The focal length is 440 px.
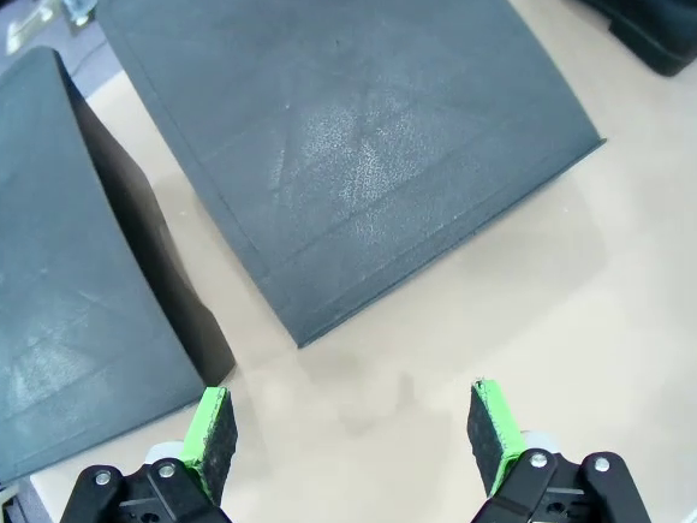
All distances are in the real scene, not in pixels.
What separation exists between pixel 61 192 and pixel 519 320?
0.293 m

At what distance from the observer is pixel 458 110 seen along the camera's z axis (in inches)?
8.55

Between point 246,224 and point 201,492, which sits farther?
point 246,224

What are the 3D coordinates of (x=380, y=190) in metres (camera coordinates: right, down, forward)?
(0.016, -0.036, 0.217)

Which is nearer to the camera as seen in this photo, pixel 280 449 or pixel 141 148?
pixel 280 449

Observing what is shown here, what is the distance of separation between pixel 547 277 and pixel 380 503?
187 millimetres

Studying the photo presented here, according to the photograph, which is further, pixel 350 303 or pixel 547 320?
pixel 547 320

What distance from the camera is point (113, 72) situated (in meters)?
1.441

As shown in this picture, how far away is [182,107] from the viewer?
211 millimetres

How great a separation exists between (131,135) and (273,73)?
17.3cm

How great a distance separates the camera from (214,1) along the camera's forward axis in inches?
8.17

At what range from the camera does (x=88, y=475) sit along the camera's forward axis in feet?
0.269

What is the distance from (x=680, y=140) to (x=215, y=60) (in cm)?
35.2

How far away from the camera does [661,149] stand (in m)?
0.275

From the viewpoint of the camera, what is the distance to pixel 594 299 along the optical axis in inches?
10.40

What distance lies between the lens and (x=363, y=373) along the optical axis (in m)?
0.272

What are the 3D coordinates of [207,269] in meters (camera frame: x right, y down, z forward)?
(-0.099, 0.006, 0.293)

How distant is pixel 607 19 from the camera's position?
0.973 feet

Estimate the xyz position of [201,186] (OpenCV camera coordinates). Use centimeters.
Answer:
(-7.6, -3.9, 21.4)

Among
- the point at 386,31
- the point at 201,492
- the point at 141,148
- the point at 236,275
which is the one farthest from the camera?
the point at 141,148

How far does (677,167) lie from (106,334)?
0.420 m

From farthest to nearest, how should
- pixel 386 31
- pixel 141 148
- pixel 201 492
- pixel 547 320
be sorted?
1. pixel 141 148
2. pixel 547 320
3. pixel 386 31
4. pixel 201 492

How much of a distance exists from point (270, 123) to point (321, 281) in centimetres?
8.5
